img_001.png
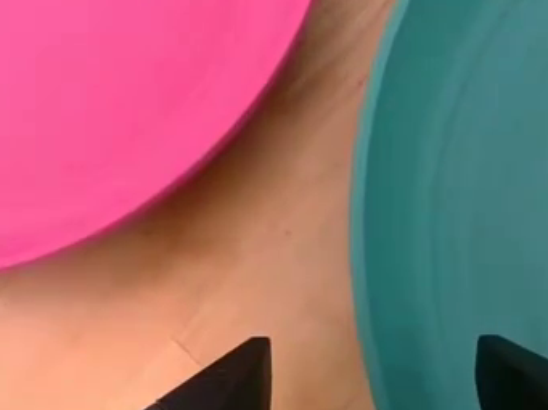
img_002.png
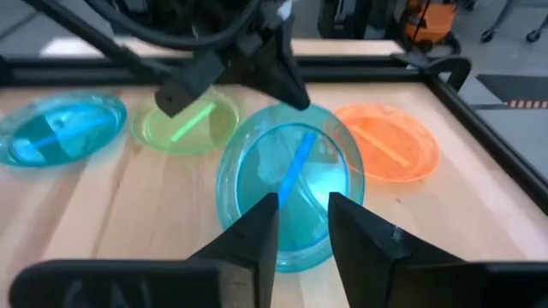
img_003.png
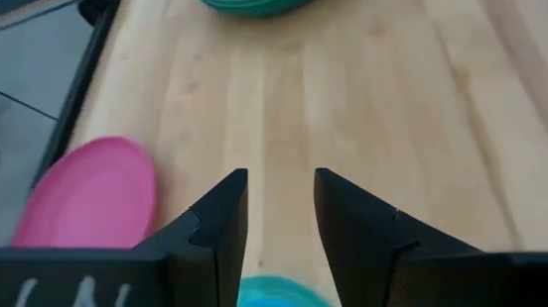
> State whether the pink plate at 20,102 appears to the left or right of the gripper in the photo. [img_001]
Left
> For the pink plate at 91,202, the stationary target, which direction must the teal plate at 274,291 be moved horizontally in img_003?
Left
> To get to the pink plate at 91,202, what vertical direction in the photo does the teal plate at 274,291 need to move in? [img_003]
Up
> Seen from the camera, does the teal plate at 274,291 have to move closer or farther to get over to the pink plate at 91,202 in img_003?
Farther
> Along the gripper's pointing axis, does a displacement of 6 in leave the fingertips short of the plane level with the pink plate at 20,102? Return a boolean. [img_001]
False
